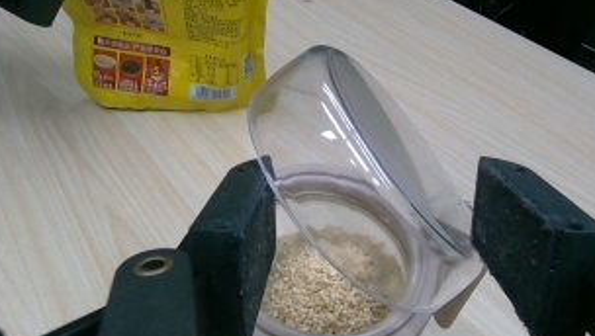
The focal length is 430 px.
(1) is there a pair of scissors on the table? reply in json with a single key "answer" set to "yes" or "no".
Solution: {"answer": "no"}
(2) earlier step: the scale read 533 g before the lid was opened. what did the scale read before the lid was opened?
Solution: 533 g
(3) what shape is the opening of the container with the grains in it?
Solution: the opening is round.
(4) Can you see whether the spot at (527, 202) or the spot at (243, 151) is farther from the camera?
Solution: spot at (243, 151)
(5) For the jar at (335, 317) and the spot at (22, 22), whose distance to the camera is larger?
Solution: spot at (22, 22)
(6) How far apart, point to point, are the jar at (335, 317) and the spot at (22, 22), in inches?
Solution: 16.3
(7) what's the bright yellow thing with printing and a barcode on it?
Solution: a food package
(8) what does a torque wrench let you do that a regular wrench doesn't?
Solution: it lets you tighten a bolt to a specific, set amount of torque.
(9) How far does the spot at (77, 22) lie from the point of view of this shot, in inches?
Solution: 12.0
